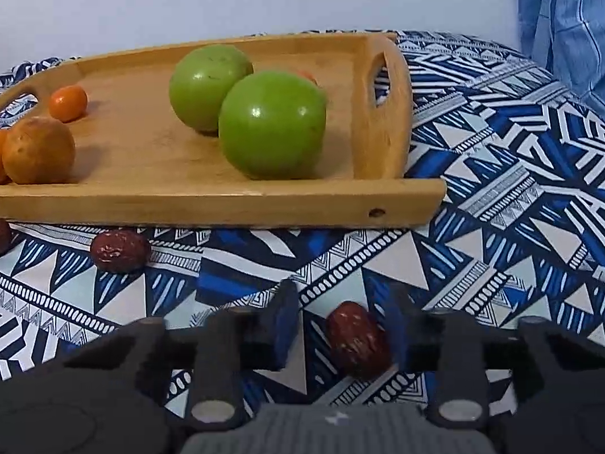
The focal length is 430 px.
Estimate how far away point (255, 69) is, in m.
0.367
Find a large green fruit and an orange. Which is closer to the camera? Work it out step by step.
Large green fruit: at (273, 113), depth: about 19.6 cm
Orange: at (67, 106), depth: about 29.9 cm
Comparison: 19.6 < 29.9
Closer to the camera: large green fruit
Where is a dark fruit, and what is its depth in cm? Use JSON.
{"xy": [361, 355], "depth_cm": 13.8}
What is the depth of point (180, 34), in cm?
56.5
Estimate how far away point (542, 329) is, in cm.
8.1
